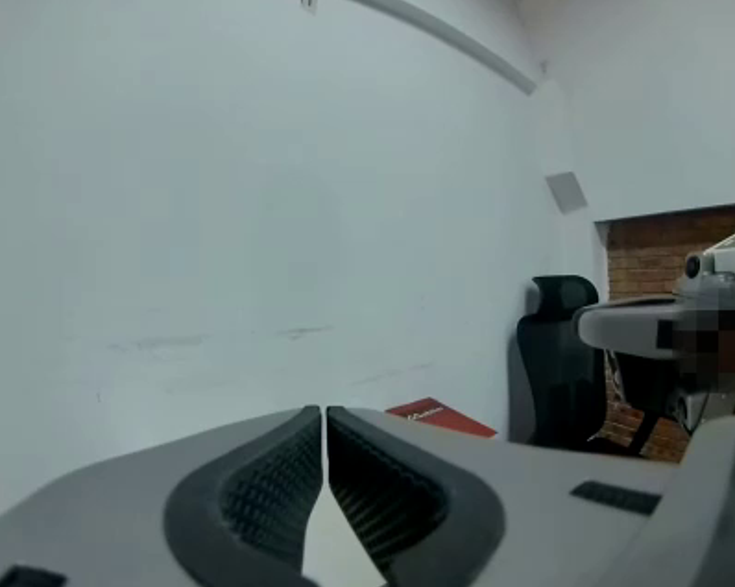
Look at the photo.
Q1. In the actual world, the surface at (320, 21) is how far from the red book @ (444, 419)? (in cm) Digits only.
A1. 116.4

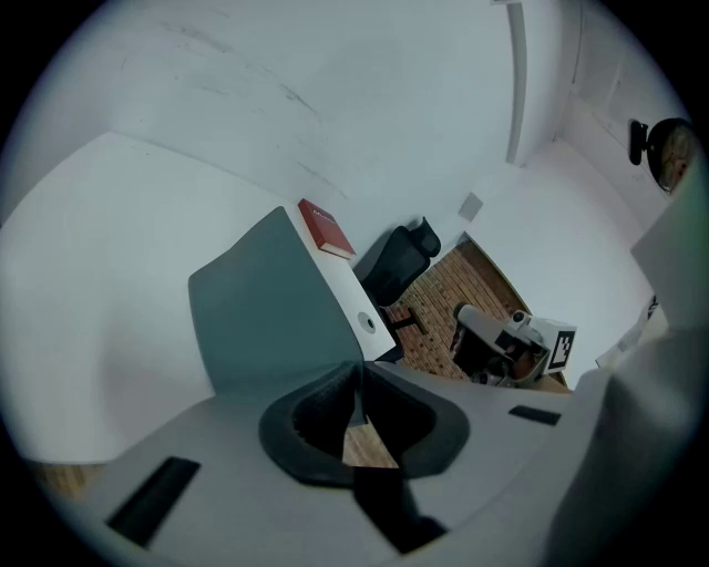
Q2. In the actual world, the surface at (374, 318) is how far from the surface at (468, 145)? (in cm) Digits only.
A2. 104.0

